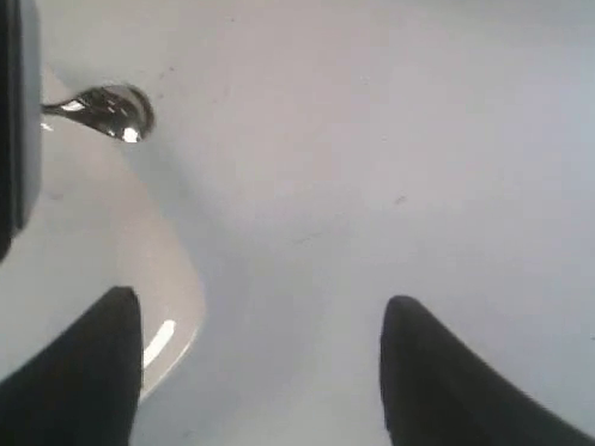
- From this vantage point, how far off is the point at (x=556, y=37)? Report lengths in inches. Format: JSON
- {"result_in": 16.2}
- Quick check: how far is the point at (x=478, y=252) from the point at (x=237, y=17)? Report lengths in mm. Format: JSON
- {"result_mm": 218}
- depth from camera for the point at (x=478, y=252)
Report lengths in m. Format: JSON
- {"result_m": 0.364}
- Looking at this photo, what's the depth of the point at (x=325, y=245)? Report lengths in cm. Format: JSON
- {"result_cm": 35.6}
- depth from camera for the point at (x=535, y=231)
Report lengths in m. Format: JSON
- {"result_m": 0.372}
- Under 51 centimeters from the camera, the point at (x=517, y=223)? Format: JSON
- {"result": true}
